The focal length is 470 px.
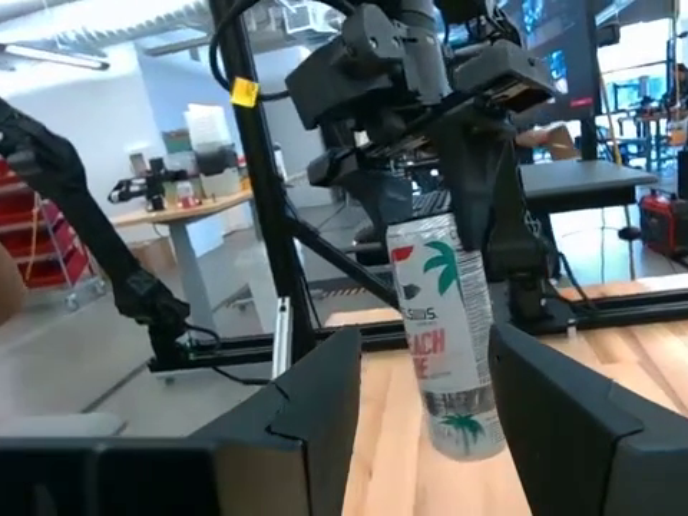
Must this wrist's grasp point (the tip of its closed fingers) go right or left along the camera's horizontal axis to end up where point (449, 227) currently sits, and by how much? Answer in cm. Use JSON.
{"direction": "right", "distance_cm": 4.2}

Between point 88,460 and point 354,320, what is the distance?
0.81 meters

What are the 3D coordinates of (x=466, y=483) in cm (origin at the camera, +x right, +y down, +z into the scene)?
(11.5, 21.2, 42.3)

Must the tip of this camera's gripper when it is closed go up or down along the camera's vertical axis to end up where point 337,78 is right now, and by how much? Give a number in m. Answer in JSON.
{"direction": "up", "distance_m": 0.120}

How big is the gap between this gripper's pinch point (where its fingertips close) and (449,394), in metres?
0.19

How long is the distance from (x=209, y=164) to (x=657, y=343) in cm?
233.6

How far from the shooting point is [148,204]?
241.1 cm

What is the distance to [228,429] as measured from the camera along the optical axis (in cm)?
6.2

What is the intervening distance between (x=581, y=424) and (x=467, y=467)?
429 mm

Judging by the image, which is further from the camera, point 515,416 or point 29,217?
point 29,217

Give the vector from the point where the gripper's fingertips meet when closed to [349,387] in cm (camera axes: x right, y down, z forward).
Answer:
(-2.0, 0.4, -2.5)

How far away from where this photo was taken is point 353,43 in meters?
0.25

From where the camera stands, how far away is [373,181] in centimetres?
32.2

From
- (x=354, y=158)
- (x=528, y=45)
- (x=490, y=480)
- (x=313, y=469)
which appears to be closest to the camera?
(x=313, y=469)

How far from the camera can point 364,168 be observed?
12.78 inches

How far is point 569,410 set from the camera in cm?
6.6

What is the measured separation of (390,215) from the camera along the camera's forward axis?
320 mm

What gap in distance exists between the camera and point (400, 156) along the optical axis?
1.069ft

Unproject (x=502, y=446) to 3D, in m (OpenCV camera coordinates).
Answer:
(0.098, 0.117, 0.278)

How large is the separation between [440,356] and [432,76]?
17.4 centimetres

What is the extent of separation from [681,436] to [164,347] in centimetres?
84.0

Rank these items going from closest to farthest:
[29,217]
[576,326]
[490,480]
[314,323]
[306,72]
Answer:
[306,72] → [490,480] → [576,326] → [314,323] → [29,217]

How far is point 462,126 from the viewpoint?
0.26 m

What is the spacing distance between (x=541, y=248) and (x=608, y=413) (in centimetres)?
63.0

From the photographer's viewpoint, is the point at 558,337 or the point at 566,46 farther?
the point at 566,46

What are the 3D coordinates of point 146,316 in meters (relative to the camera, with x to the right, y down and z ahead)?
(-0.320, 0.095, 0.789)

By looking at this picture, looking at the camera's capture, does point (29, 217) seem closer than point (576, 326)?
No
